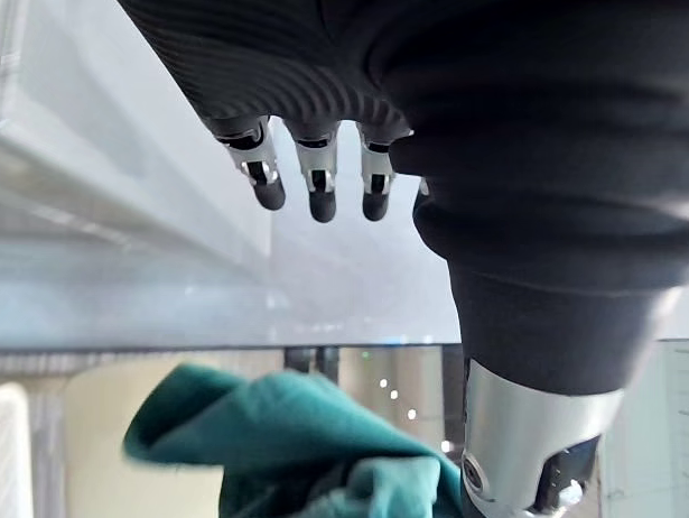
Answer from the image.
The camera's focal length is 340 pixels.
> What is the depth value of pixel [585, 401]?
About 70 millimeters.
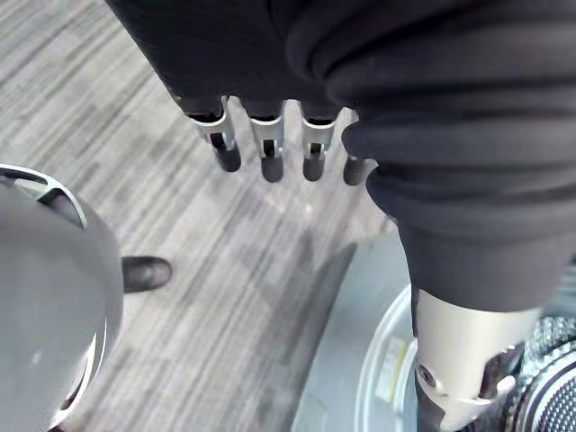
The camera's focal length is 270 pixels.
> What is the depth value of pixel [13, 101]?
About 484 millimeters.
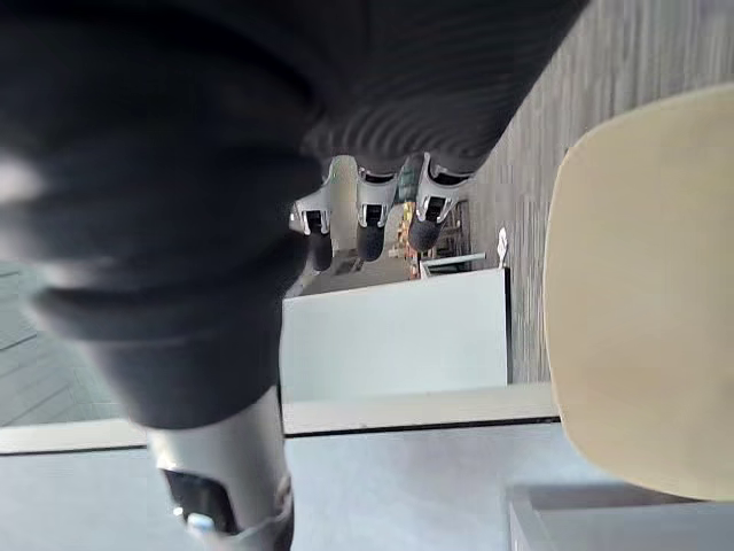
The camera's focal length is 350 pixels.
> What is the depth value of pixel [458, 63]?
About 56 millimeters.
